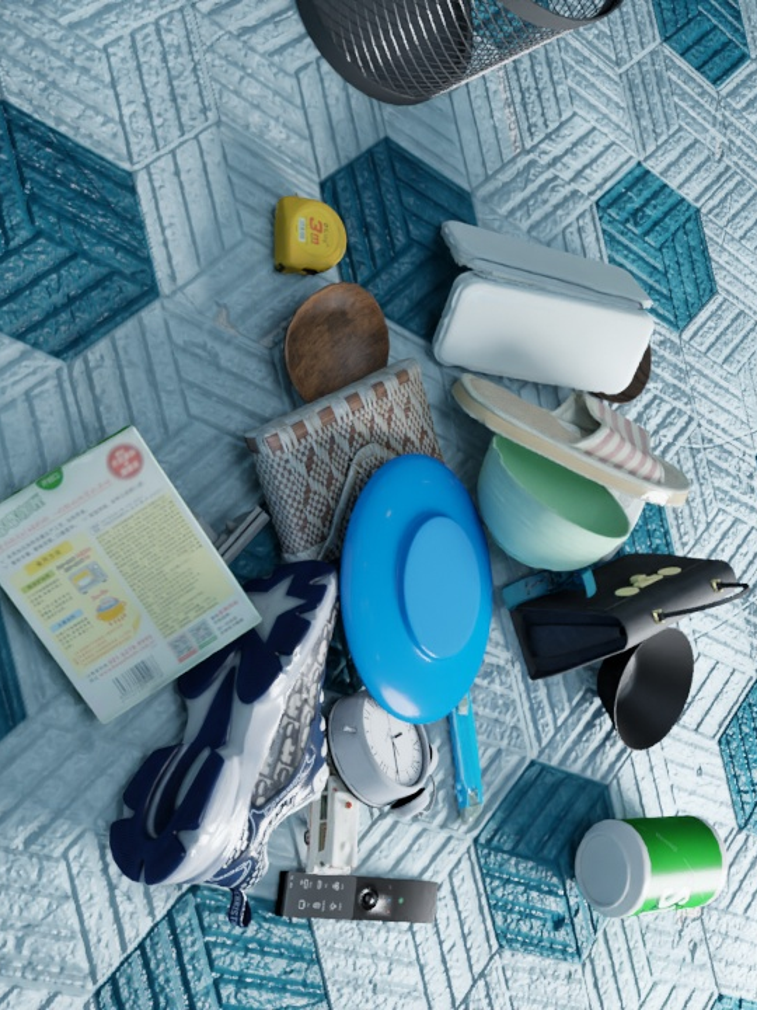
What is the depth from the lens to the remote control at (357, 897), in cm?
103.4
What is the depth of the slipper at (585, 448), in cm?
121.1
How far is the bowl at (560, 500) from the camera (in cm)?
116.6
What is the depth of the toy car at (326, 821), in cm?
101.4
